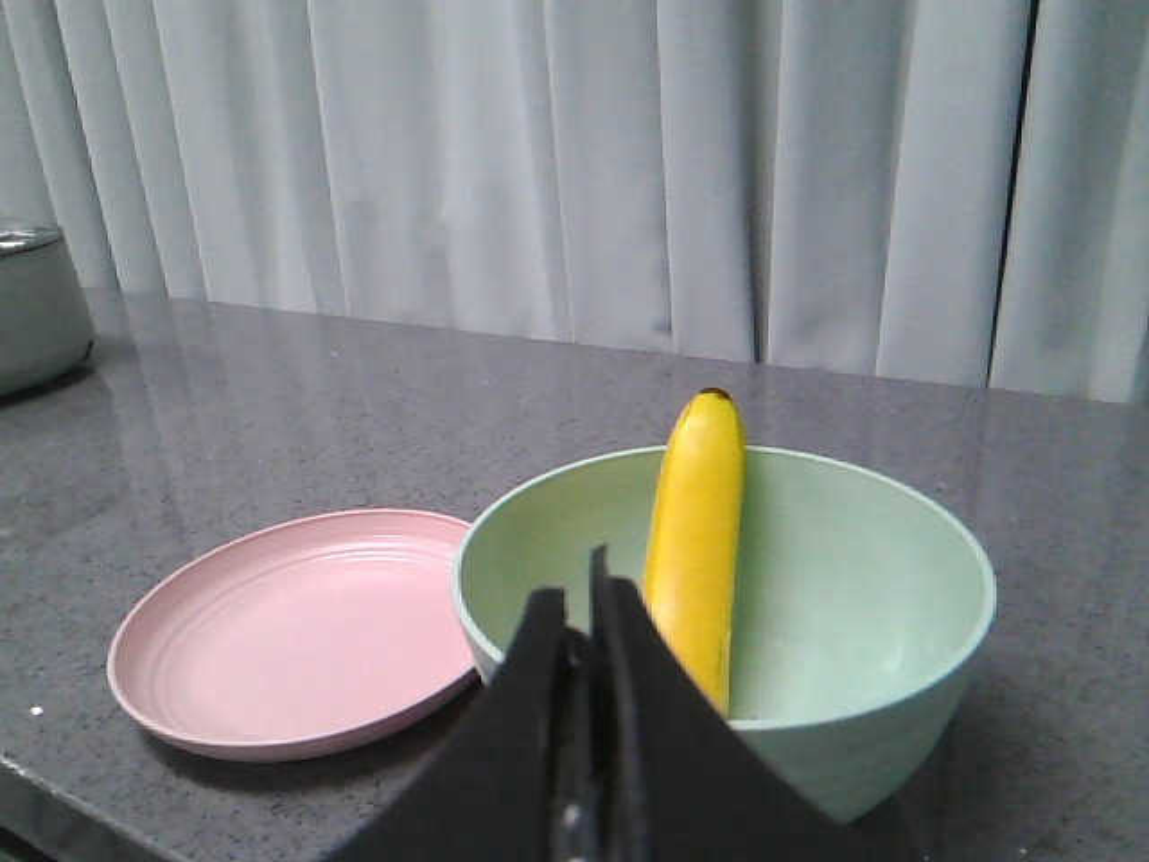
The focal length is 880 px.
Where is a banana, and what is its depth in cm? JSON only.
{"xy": [692, 548], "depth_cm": 37.9}
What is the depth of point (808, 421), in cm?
70.3
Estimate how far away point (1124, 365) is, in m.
0.699
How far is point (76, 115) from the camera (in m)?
1.211
